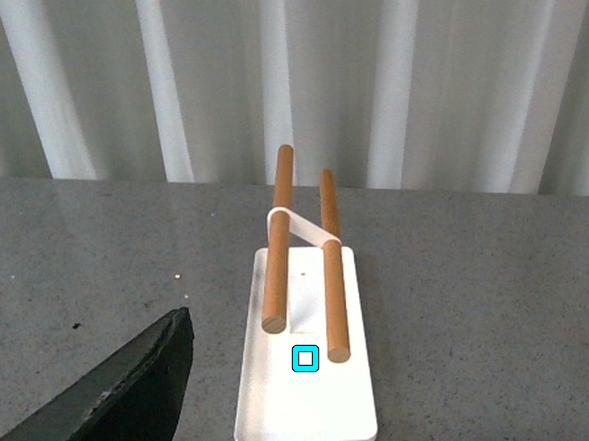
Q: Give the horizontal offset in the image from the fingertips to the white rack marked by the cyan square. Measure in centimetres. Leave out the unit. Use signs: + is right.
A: -5.0
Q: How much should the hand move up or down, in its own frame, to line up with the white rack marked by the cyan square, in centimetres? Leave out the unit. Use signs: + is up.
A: -26.3
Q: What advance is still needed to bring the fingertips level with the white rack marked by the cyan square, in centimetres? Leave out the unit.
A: 25.9
